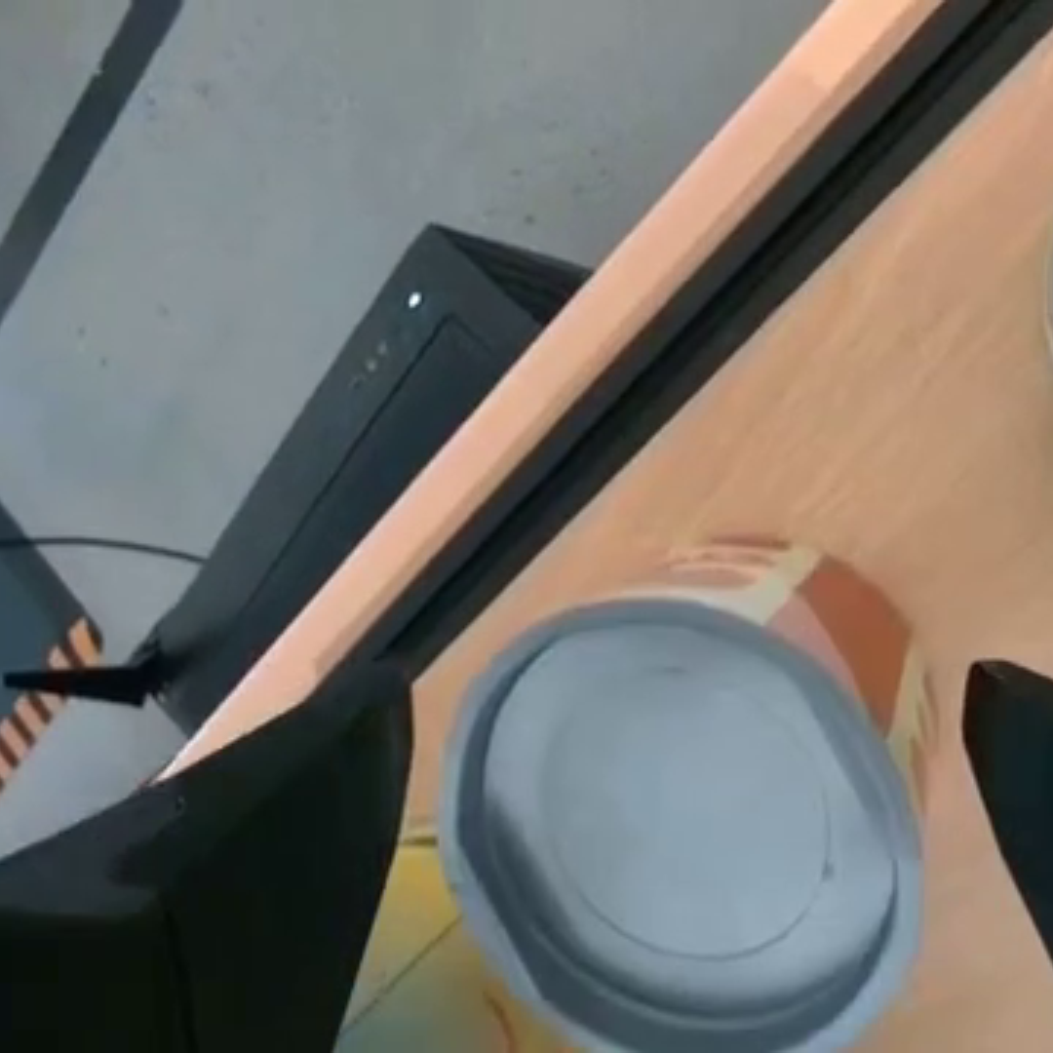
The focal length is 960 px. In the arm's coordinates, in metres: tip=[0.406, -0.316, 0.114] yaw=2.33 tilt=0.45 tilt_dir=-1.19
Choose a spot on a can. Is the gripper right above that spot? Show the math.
Can: pixel (680, 829)
Spot straight below the gripper: (751, 648)
Gap right in the image ≈ -0.009 m
Gap up in the image ≈ -0.026 m
Image right, in the arm's axes = (cos(yaw), sin(yaw)) = (cos(2.33), sin(2.33)) = (-0.688, 0.725)
Image up, in the arm's axes = (-sin(yaw), cos(yaw)) = (-0.725, -0.688)
Move = gap right × image right + gap up × image up = -0.009 × (-0.688, 0.725) + (-0.026) × (-0.725, -0.688) = (0.025, 0.011) m
Goal = tip + move = (0.406, -0.316) + (0.025, 0.011) = (0.431, -0.305) m
Length of the move = √(0.025² + 0.011²) = 0.027 m
Lined up (within 0.02 m)? 0.027 ≥ 0.02, so no
